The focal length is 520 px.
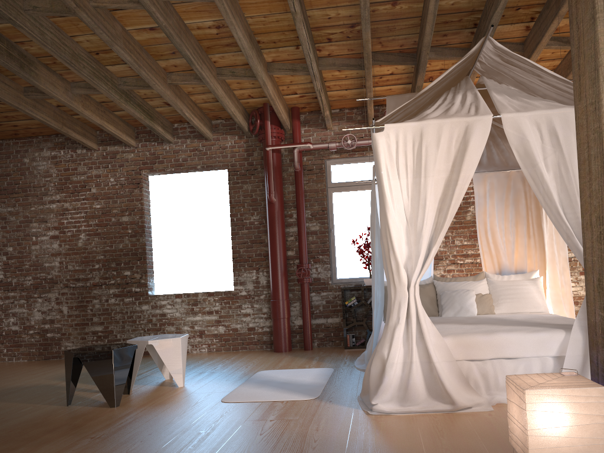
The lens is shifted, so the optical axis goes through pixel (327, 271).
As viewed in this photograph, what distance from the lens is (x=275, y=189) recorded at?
7172mm

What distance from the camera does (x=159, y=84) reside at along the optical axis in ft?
18.9

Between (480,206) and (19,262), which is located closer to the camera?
(480,206)

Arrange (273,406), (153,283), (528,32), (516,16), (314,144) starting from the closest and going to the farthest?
(273,406) < (516,16) < (528,32) < (314,144) < (153,283)

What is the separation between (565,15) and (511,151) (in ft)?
4.56

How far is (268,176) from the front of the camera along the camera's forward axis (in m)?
7.01

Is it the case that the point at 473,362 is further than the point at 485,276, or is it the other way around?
the point at 485,276

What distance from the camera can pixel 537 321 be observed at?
180 inches

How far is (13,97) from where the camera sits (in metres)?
5.97

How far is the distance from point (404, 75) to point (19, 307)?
6494 millimetres

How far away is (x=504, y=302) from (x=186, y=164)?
4.85 meters

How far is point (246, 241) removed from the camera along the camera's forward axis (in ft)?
24.7

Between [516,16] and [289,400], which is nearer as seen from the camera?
[289,400]

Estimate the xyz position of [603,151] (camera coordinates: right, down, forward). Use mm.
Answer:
(1096, -480, 2076)

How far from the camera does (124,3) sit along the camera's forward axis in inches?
174

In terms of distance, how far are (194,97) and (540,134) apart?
15.0ft

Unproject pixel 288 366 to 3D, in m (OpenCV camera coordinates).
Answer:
(-0.44, 1.09, 5.95)

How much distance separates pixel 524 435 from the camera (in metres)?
2.13

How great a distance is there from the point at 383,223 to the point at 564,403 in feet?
6.76

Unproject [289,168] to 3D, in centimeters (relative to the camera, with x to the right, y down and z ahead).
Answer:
(-55, -147, 747)

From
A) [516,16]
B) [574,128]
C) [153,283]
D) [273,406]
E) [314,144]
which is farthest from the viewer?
[153,283]

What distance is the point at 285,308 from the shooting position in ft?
23.5

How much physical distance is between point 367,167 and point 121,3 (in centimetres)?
390
